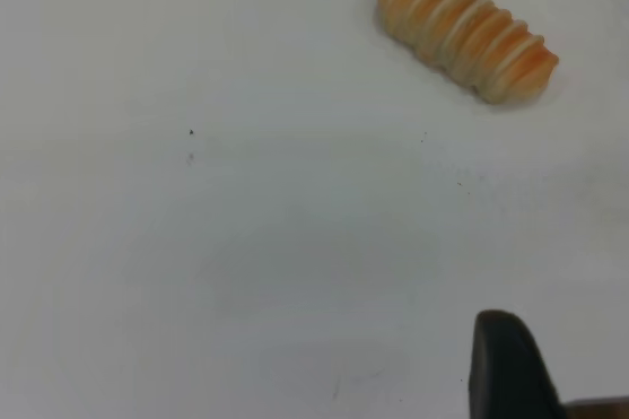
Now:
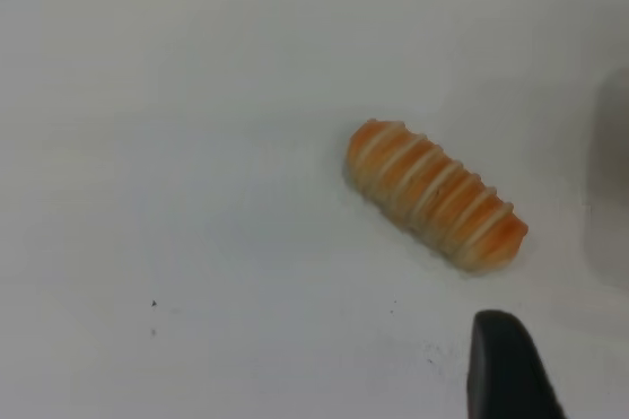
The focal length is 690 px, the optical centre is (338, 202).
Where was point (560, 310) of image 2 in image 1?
[589, 139]
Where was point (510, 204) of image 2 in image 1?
[541, 37]
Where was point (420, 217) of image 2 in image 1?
[450, 50]
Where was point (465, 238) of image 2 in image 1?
[494, 65]
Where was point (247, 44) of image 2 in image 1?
out of view
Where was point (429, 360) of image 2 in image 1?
[459, 184]
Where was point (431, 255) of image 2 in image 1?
[461, 93]
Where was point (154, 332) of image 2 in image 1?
[195, 160]
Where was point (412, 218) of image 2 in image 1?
[442, 53]
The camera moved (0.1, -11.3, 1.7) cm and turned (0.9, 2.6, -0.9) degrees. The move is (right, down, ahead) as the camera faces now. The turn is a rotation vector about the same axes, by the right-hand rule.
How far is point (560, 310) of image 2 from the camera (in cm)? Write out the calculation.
Same point in image 1: (589, 139)
Lens distortion: small
With the camera's turn undone = (589, 139) rotated by (-0.9, -2.6, 0.9) degrees = (555, 154)
Parallax in y = 154 − 310 = -156 px
Pixels from centre = 154 − 202 = -48 px
Depth = (focal length × move down − pixels from centre × move ahead) / parallax = (690 × (-11.3) − (-48) × 1.7) / (-156) = (-7797 − (-81.6)) / (-156) = -7715.4 / (-156) = 49.5 cm
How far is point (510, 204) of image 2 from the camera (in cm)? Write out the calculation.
Same point in image 1: (541, 37)
Lens distortion: small
With the camera's turn undone = (541, 37) rotated by (-0.9, -2.6, 0.9) degrees = (509, 53)
Parallax in y = 53 − 204 = -151 px
Pixels from centre = 53 − 202 = -149 px
Depth = (focal length × move down − pixels from centre × move ahead) / parallax = (690 × (-11.3) − (-149) × 1.7) / (-151) = (-7797 − (-253.3)) / (-151) = -7543.7 / (-151) = 50.0 cm
